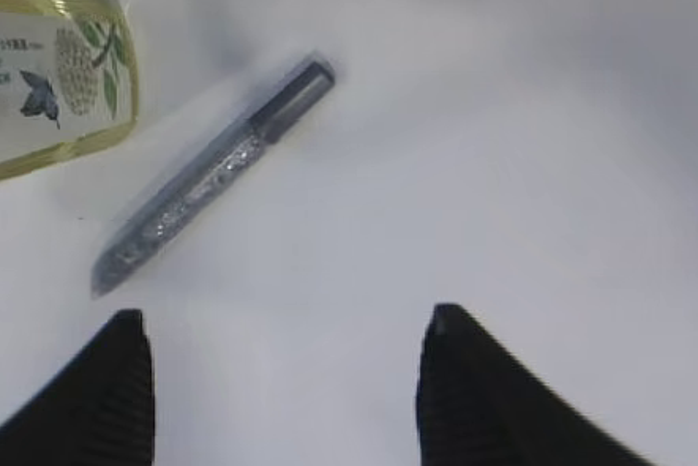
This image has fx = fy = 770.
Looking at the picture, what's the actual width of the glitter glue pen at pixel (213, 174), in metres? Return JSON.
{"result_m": 0.02}
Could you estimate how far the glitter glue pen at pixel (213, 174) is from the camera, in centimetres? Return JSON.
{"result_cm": 29}
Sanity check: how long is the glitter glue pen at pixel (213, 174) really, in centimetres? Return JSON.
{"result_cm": 13}
